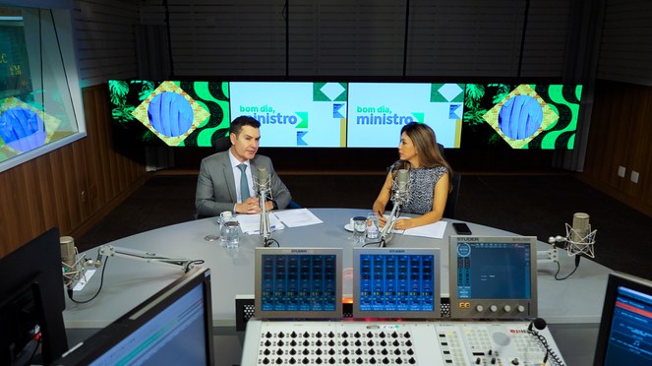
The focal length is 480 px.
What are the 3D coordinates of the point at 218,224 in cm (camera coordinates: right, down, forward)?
(-62, 24, 280)

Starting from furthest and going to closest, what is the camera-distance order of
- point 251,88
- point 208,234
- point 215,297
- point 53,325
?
point 251,88 > point 208,234 > point 215,297 > point 53,325

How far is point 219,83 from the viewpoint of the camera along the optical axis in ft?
18.8

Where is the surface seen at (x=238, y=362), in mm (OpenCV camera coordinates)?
(-360, 738, 1990)

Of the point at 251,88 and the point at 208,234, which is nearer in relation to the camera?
the point at 208,234

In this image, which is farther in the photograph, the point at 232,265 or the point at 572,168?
the point at 572,168

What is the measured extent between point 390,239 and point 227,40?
485 centimetres

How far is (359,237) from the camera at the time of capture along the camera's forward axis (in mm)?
2594

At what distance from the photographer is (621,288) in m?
1.29

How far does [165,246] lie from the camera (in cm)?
250

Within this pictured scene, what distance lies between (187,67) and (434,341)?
19.5 ft

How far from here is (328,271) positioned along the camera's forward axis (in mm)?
1631

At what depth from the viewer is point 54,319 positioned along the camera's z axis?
54.6 inches

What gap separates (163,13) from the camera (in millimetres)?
6445

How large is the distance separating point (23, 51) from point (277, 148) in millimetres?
2898

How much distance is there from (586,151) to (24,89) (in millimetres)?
6698

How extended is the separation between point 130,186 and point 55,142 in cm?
182

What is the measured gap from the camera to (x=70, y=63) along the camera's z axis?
4543mm

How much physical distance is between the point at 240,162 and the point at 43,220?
205 centimetres

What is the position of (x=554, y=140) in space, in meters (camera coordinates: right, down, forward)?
(2.84, -0.53, 6.04)

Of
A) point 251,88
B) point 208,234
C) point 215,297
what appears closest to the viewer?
point 215,297

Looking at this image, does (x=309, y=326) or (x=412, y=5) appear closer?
(x=309, y=326)

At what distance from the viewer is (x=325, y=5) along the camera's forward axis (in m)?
6.48
